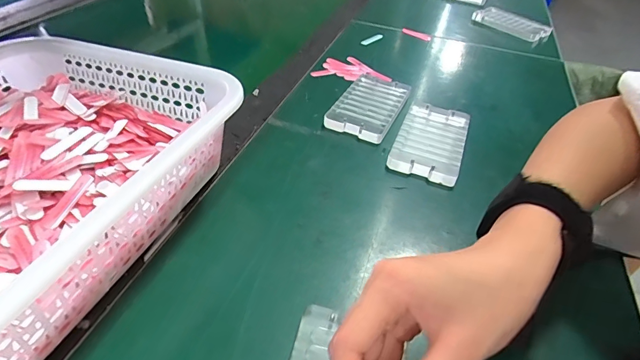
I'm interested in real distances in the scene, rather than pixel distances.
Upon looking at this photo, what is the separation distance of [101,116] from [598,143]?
0.397 metres

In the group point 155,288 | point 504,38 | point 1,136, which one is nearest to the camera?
point 155,288

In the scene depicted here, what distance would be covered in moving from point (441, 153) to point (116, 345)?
1.032 ft

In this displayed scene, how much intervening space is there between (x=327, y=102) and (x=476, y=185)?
196 mm

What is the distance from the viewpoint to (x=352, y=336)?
0.540ft

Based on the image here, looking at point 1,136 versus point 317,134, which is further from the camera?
point 317,134

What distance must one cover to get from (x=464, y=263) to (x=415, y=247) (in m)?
0.123

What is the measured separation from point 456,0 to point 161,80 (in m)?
0.580

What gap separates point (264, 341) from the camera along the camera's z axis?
246mm

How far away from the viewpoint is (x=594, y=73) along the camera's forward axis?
30.21 inches

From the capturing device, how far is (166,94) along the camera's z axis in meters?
0.355

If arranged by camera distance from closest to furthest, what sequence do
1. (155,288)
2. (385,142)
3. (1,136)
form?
1. (155,288)
2. (1,136)
3. (385,142)

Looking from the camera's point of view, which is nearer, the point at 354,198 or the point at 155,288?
the point at 155,288

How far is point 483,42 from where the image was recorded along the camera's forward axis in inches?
22.37

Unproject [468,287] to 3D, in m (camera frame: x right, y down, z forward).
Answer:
(0.065, 0.047, 0.168)

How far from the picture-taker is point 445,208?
340 mm

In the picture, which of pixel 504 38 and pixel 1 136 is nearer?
pixel 1 136

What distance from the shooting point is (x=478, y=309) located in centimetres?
16.6

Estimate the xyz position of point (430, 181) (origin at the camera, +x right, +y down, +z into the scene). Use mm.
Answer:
(105, 1, 365)

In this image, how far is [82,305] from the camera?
23.0 centimetres

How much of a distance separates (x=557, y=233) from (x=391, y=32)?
48.0cm

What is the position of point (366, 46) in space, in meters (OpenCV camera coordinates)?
(0.070, -0.198, 0.569)

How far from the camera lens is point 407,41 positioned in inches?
23.04
